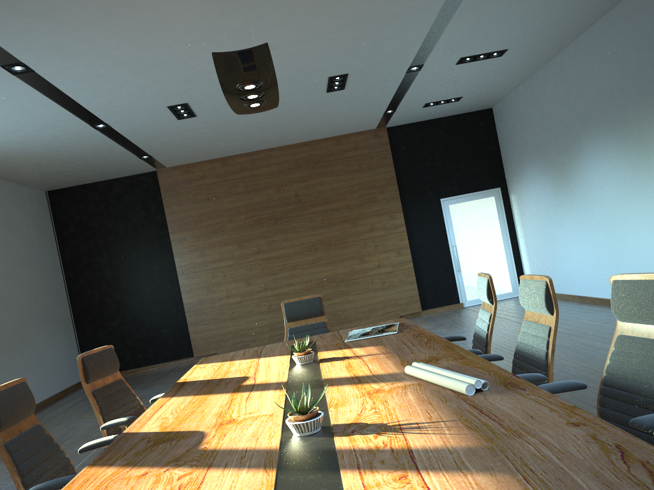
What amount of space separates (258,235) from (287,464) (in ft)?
29.7

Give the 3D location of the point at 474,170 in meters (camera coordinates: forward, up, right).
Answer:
(11.01, 1.96, 2.86)

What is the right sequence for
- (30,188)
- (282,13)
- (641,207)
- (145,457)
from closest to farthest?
(145,457) → (282,13) → (641,207) → (30,188)

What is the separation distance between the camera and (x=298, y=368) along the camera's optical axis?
3.52m

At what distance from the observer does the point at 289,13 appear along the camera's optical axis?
519 cm

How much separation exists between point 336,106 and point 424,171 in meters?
2.94

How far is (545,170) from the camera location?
930 centimetres

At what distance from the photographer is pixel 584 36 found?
7.44 m

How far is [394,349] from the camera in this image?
3.51 metres

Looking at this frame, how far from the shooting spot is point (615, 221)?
24.8ft

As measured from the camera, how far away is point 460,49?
715cm

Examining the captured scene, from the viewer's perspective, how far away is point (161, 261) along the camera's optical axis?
10.7m

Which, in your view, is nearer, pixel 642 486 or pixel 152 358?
pixel 642 486

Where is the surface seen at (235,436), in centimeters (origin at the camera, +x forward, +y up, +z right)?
(226, -66, -36)

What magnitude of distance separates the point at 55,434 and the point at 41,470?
176 inches

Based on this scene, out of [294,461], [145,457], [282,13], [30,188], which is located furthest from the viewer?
[30,188]

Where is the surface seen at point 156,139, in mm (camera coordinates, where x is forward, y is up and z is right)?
(8555, 1994, -2583)

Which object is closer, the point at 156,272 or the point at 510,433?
the point at 510,433

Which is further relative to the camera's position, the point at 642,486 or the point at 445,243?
the point at 445,243

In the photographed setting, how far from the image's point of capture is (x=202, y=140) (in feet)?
30.0

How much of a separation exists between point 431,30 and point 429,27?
11cm

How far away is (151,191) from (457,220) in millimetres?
5902

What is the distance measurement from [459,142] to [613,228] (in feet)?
13.3
